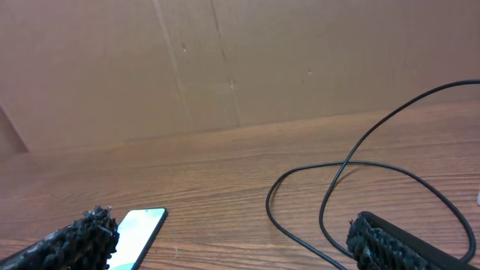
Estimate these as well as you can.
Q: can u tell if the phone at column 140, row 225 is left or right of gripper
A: left
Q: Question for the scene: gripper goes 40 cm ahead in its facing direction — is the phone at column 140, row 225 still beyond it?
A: no
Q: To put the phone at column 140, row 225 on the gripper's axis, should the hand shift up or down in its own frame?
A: down
